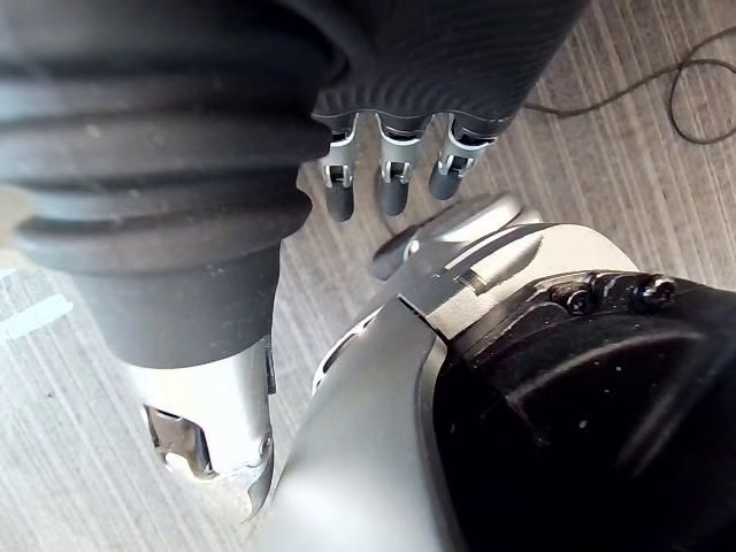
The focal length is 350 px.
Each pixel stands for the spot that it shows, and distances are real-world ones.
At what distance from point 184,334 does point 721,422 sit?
11.8 cm

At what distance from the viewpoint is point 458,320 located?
0.12 meters

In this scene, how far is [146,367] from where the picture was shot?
2.58 inches

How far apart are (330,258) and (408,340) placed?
1.513 ft

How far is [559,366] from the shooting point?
0.332 feet

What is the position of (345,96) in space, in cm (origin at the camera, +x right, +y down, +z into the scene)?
(-0.3, -4.2, 7.5)

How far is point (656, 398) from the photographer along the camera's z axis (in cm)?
9.1

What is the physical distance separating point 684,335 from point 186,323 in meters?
0.12

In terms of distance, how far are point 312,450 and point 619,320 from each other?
0.319 feet

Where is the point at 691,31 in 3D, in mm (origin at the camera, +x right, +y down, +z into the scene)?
(454, -351, 452)

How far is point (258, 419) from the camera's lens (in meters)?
0.09

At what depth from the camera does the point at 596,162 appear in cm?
49.0

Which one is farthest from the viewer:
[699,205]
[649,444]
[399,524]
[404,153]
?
[699,205]

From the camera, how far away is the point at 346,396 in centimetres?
10.0

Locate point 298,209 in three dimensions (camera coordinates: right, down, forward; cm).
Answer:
(-1.1, -1.4, 6.1)

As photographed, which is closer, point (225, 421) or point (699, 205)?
point (225, 421)

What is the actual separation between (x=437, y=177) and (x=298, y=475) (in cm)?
17.9

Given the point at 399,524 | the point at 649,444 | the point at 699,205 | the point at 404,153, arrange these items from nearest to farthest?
the point at 399,524
the point at 649,444
the point at 404,153
the point at 699,205

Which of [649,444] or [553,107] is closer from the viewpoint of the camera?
[649,444]

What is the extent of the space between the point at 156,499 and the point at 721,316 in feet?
2.46

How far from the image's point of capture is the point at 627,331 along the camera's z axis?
100mm

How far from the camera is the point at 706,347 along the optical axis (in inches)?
3.47
